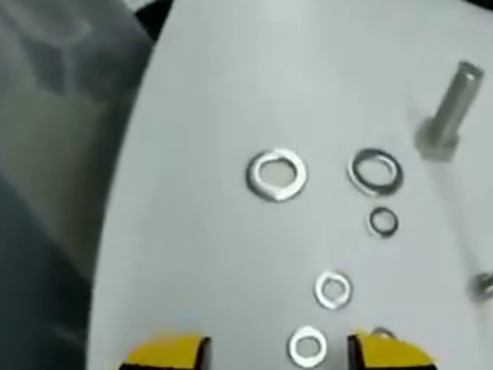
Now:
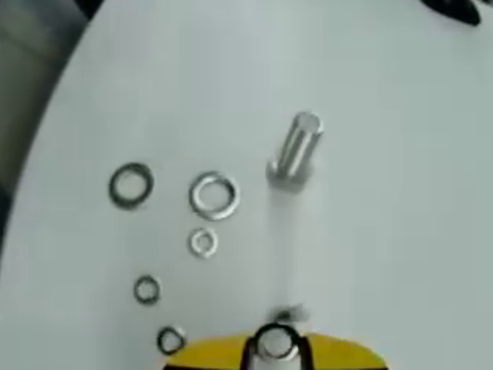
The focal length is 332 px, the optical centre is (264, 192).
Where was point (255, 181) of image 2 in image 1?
[404, 155]
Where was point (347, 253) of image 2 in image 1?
out of view
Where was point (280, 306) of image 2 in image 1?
[477, 276]
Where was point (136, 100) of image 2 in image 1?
[244, 93]
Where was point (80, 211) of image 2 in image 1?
[207, 213]
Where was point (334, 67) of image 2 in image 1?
[423, 53]
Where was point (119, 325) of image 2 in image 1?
[296, 347]
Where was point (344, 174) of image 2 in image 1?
[475, 140]
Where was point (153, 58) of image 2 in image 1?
[246, 56]
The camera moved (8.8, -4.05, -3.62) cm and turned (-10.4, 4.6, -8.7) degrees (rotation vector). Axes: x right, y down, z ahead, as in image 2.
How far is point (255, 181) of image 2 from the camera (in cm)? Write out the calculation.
In image 1: (404, 155)
Lens distortion: too large to triangulate
Depth by eye ≈ 23.9 cm
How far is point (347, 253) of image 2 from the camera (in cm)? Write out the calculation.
In image 1: out of view, so can't triangulate
Depth by eye ≈ 22.7 cm
